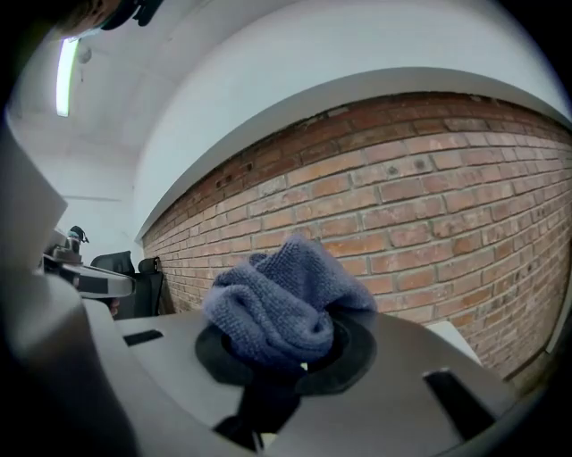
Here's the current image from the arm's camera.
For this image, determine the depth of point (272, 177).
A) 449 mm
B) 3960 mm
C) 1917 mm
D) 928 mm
A
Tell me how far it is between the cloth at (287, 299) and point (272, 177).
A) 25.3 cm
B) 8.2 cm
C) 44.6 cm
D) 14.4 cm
C
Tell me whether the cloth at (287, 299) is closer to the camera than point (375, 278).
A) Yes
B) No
A
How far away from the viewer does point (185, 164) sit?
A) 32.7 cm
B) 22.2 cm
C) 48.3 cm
C
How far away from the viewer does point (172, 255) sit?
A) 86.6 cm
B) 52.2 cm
A
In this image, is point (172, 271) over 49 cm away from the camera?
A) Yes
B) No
A
